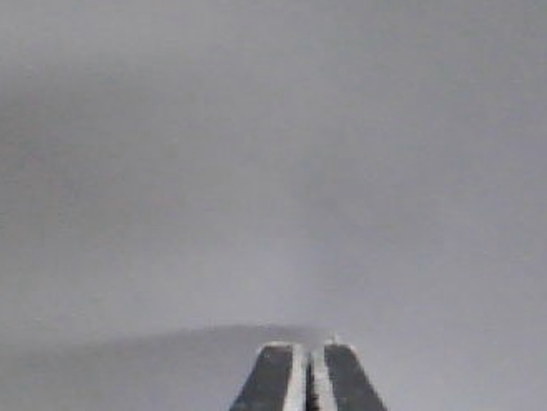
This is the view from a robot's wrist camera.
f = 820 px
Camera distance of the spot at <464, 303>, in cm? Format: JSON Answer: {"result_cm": 12.5}
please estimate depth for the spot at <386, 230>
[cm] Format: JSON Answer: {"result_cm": 11.9}
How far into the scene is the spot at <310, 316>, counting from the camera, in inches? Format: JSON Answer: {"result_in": 4.9}
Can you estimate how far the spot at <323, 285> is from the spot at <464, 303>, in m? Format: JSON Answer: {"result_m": 0.022}
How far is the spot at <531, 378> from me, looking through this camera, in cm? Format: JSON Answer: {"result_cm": 13.1}
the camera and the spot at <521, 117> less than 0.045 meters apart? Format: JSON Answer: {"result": false}
